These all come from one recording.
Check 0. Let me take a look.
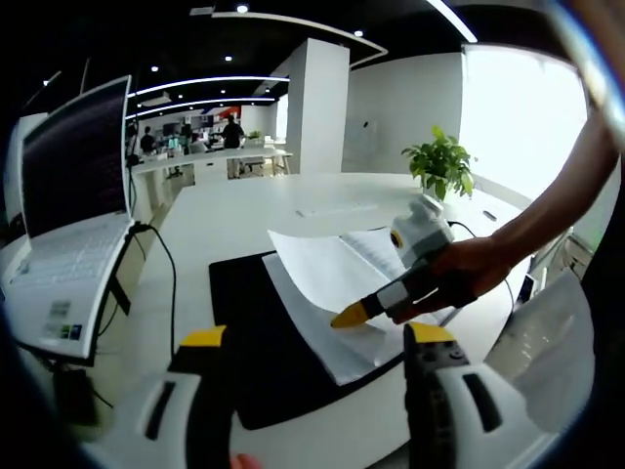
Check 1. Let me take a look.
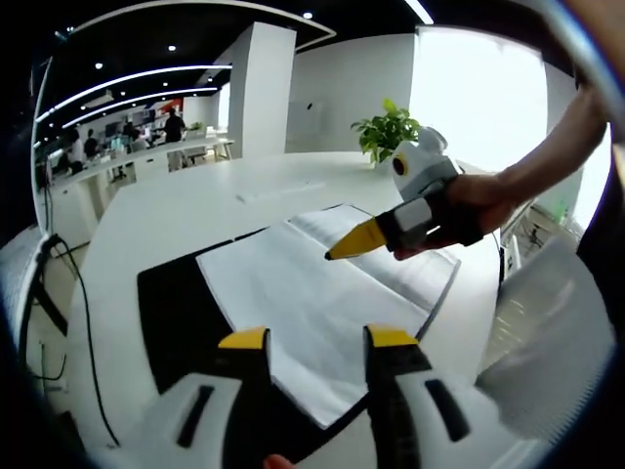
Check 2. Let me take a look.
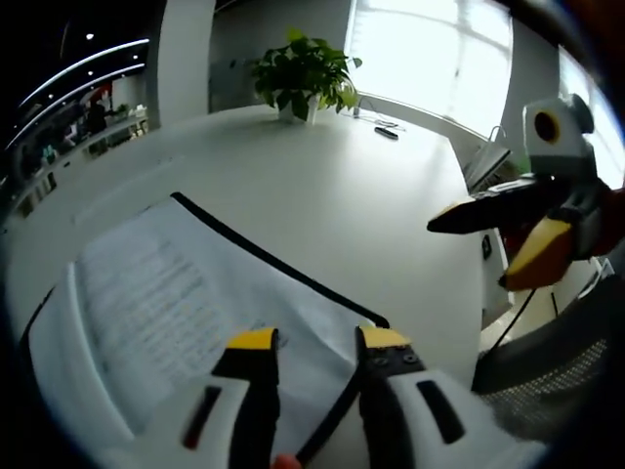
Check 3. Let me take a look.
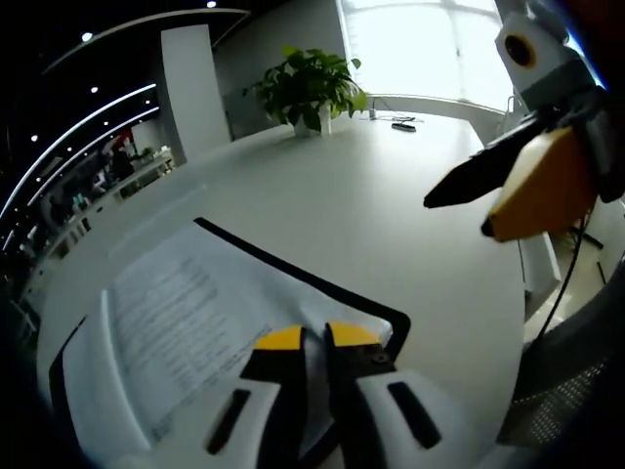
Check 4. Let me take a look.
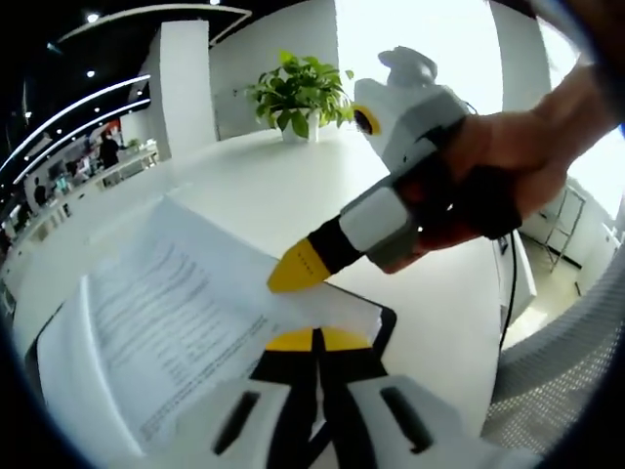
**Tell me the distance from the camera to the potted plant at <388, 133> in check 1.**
0.81 m

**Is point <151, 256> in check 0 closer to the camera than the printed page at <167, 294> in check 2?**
nope

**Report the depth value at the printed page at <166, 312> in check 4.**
0.12 m

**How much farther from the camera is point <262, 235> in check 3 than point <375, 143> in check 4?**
0.09 m

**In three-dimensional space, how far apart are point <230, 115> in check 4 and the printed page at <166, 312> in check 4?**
3.45 m

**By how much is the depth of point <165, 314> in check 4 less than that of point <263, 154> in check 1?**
2.67 m

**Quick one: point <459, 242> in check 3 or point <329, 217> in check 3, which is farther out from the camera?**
point <329, 217> in check 3

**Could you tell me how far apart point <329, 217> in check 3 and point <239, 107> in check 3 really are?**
3.40 m

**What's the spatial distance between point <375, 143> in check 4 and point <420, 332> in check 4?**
0.14 m

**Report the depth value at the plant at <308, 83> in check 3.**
0.48 m

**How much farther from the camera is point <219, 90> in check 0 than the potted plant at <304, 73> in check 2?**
4.27 m

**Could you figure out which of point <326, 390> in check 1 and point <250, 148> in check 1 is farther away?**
point <250, 148> in check 1

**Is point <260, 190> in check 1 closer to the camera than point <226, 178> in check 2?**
nope

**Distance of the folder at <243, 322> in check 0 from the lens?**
0.26 m

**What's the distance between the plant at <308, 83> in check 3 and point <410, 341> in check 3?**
0.63 m

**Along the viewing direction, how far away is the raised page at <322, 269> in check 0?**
0.38 m

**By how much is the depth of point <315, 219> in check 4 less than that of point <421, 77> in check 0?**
1.82 m

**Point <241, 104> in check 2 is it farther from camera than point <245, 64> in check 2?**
yep

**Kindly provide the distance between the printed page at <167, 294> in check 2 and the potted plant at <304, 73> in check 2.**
0.66 m

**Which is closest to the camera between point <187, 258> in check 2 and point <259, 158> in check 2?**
point <187, 258> in check 2

